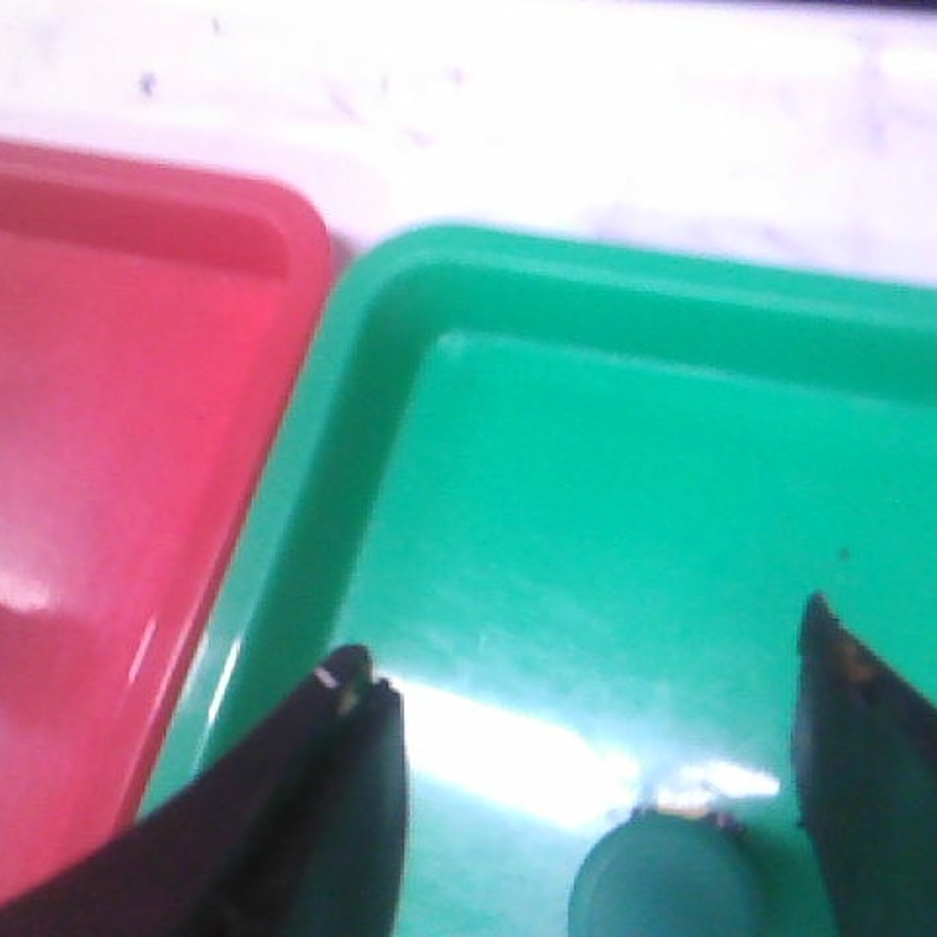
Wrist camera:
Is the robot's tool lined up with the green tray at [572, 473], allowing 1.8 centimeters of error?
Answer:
No.
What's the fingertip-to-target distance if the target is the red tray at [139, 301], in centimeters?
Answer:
29.5 centimeters.
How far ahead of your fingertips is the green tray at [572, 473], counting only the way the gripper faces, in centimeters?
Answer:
17.6 centimeters.
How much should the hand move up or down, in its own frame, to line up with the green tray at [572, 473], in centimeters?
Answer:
4.1 centimeters down.
